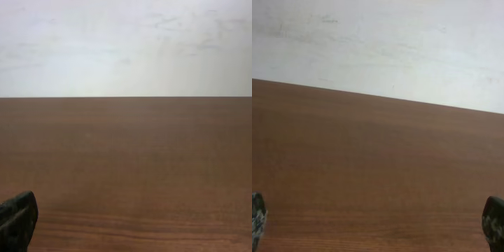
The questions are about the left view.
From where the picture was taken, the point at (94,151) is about 0.427 m away.
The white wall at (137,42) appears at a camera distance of 0.559 m.
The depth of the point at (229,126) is 0.463 m.
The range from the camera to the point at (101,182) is 0.353 m.
